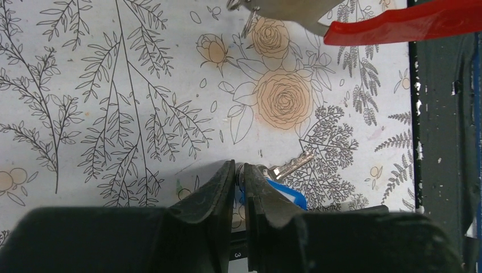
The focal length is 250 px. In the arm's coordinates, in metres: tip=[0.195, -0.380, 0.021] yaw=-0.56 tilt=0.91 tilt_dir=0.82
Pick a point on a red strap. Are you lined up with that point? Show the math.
Red strap: pixel (439, 18)
Where the gripper would land, going straight down: (235, 168)
Offset right in the image ≈ 0.070 m
Offset up in the image ≈ 0.070 m
Image right, in the arm's axes = (cos(yaw), sin(yaw)) = (cos(-0.56), sin(-0.56)) = (0.847, -0.531)
Image up, in the arm's axes = (-sin(yaw), cos(yaw)) = (0.531, 0.847)
Move = offset right × image right + offset up × image up = 0.070 × (0.847, -0.531) + 0.070 × (0.531, 0.847) = (0.096, 0.022) m
Goal = tip + move = (0.195, -0.380) + (0.096, 0.022) = (0.291, -0.358) m
Length of the move = √(0.096² + 0.022²) = 0.098 m
Lined up (within 0.02 m)? 0.098 ≥ 0.02, so no
